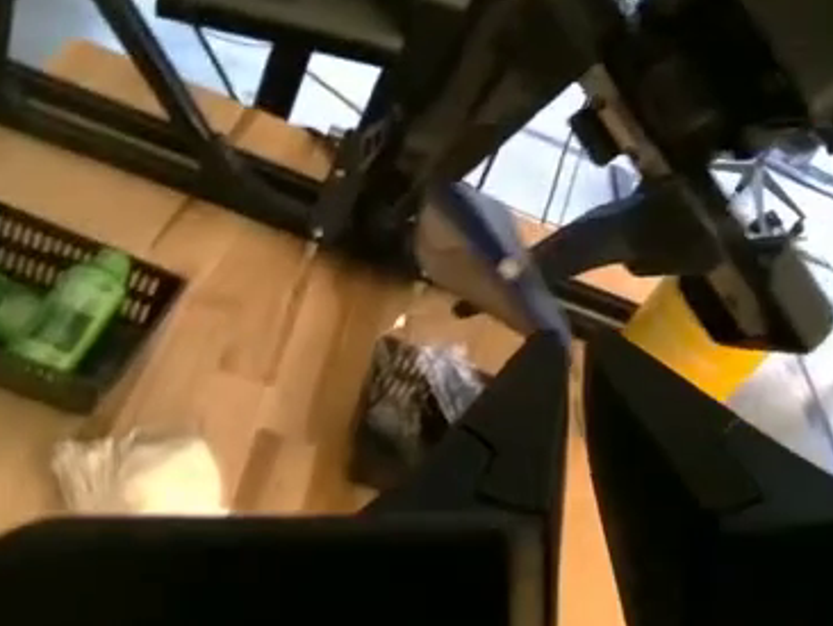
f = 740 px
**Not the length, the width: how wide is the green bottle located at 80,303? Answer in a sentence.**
The physical width of the green bottle located at 80,303 comes out to 38 mm.

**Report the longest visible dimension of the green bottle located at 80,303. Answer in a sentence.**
Physically, the green bottle located at 80,303 is about 88 mm in length.

